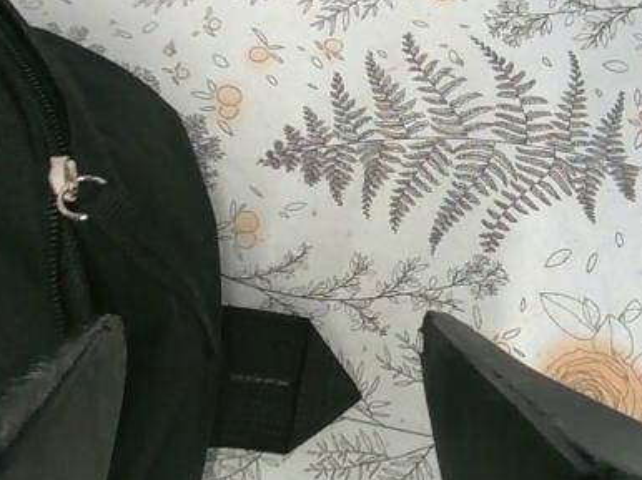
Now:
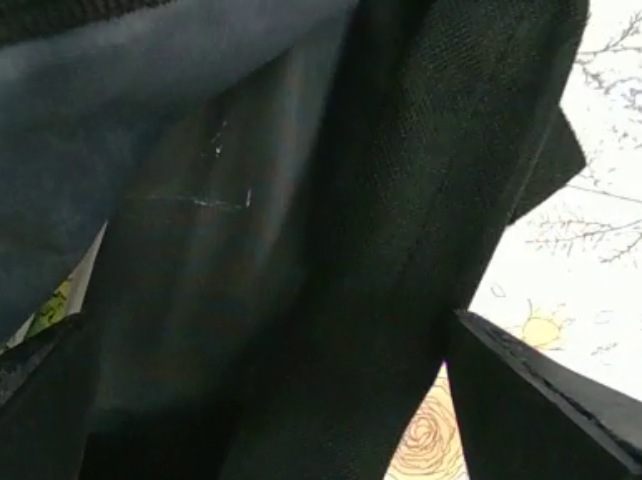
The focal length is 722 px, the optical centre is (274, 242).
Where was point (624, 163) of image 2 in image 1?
[399, 398]
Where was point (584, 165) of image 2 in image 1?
[359, 398]
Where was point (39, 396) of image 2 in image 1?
on the gripper
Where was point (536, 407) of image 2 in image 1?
on the gripper
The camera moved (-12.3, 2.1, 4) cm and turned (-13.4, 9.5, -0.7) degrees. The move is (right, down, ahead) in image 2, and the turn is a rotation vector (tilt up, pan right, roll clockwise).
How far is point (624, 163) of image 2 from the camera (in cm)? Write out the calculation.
In image 1: (399, 398)
Lens distortion: small
Corrected for the turn = (399, 398) rotated by (13.4, -9.5, 0.7) degrees = (275, 226)
Shift in x = 275 - 624 = -349 px
Pixels from centre = 275 - 274 = 1 px
Depth = (focal length * move right - pixels from centre * move ahead) / shift = (722 * (-12.3) - 1 * 4) / (-349) = (-8880.6 - 4) / (-349) = -8884.6 / (-349) = 25.5 cm
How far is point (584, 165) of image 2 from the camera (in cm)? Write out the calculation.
In image 1: (359, 398)
Lens distortion: small
Corrected for the turn = (359, 398) rotated by (13.4, -9.5, 0.7) degrees = (237, 226)
Shift in x = 237 - 584 = -347 px
Pixels from centre = 237 - 274 = -37 px
Depth = (focal length * move right - pixels from centre * move ahead) / shift = (722 * (-12.3) - (-37) * 4) / (-347) = (-8880.6 - (-148)) / (-347) = -8732.6 / (-347) = 25.2 cm
